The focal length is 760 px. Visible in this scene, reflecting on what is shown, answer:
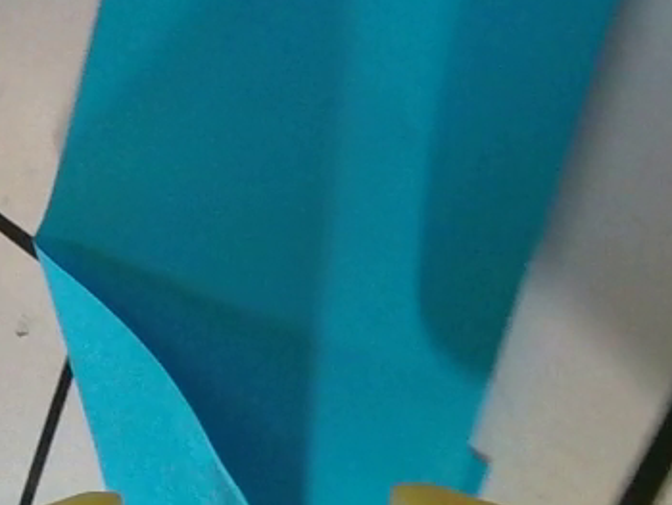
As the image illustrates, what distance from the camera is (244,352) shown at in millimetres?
126

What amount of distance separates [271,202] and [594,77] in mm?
51

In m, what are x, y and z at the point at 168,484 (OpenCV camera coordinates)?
(-0.030, 0.042, 0.133)

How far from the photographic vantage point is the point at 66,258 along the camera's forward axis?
151mm

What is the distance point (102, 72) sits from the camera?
14.8cm

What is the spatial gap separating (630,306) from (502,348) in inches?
0.66

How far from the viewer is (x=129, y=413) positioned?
0.456 feet

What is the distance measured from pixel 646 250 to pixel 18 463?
13.3cm

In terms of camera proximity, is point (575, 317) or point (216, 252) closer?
point (575, 317)

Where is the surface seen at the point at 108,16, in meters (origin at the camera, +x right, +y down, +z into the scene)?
(-0.046, -0.048, 0.148)

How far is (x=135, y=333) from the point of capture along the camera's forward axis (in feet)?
0.46

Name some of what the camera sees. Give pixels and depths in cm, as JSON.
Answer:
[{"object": "paper", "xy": [371, 125], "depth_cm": 11.4}]

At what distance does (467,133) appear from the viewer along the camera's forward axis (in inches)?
4.20

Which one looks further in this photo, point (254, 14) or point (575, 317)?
point (254, 14)

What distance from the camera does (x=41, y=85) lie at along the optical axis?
0.16m

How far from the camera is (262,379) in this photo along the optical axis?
0.12 meters

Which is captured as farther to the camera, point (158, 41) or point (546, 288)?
point (158, 41)
